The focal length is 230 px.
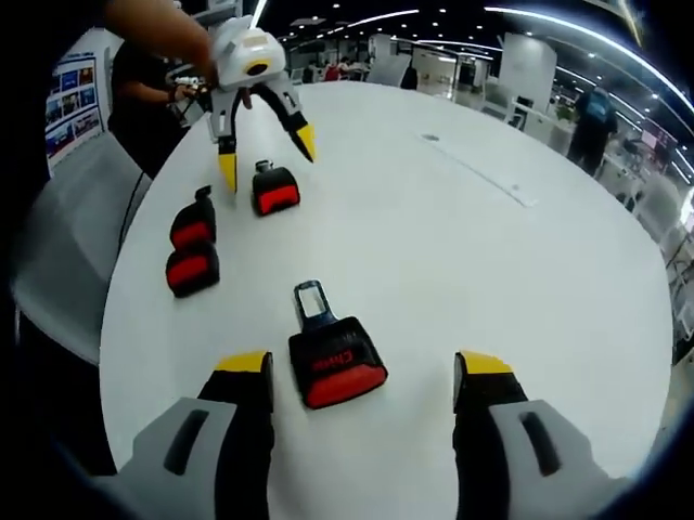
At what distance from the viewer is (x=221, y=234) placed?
0.228 m

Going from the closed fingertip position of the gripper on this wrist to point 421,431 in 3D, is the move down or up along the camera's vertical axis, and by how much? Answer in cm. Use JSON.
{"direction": "down", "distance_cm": 4.5}

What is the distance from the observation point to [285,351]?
143 millimetres

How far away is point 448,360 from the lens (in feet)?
0.450

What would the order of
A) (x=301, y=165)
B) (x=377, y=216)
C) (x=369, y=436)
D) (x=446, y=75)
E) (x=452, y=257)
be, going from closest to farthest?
(x=369, y=436) → (x=452, y=257) → (x=377, y=216) → (x=301, y=165) → (x=446, y=75)

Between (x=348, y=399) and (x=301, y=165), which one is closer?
(x=348, y=399)

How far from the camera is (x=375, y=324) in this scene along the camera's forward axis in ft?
0.522

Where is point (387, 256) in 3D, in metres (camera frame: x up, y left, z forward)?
(0.000, -0.030, 0.204)

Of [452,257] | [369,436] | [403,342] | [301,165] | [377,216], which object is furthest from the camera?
[301,165]

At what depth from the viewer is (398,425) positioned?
4.29 inches

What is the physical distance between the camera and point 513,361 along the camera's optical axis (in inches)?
5.09

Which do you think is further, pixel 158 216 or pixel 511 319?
pixel 158 216

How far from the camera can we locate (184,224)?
179 millimetres

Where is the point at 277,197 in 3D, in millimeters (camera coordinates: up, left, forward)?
(63, 83, 235)

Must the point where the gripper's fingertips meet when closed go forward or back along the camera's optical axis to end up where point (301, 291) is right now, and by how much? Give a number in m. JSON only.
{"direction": "forward", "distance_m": 0.052}

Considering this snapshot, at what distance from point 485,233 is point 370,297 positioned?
0.506 feet

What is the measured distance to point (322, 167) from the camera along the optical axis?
1.072ft

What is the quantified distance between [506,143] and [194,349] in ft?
2.520

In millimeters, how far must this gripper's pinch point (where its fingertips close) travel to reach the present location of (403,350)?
36

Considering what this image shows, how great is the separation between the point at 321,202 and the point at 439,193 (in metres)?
0.152

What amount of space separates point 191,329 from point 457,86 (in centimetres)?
580.6

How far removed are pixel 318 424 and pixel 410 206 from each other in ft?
0.765

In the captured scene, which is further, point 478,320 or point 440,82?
point 440,82

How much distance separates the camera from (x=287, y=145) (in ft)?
1.346

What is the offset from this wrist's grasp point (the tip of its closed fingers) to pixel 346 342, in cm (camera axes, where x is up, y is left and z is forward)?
(1.1, 0.8, 0.1)

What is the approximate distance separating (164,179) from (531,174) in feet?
2.684

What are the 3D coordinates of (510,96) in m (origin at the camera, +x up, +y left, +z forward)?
(1.754, -1.729, 1.619)
